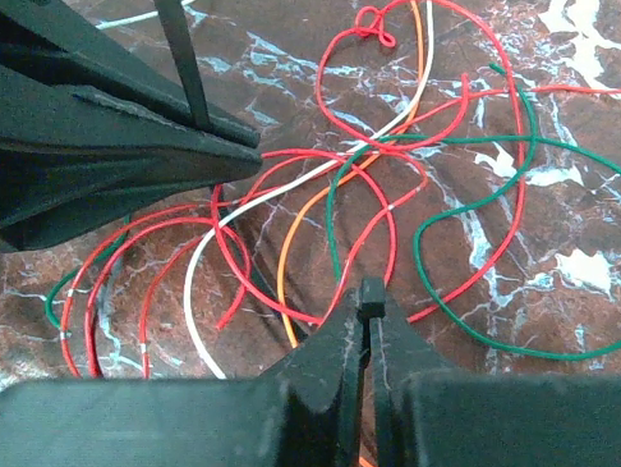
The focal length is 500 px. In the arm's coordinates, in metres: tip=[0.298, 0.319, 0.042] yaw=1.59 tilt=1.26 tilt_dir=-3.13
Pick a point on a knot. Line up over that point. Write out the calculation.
Knot: pixel (387, 40)
Where the gripper would land: (356, 322)
Offset right in the image ~ 0.012 m
Offset up in the image ~ 0.122 m
Image right, in the arm's axes = (cos(yaw), sin(yaw)) = (cos(1.59), sin(1.59)) = (-0.019, 1.000)
Image up, in the arm's axes = (-sin(yaw), cos(yaw)) = (-1.000, -0.019)
Move = offset right * image right + offset up * image up = 0.012 * (-0.019, 1.000) + 0.122 * (-1.000, -0.019) = (-0.122, 0.010) m
Target = tip + move = (0.298, 0.319) + (-0.122, 0.010) = (0.176, 0.329) m
Distance to move = sqrt((-0.122)**2 + 0.010**2) = 0.122 m
Lined up before the move (within 0.02 m)? 0.122 >= 0.02, so no
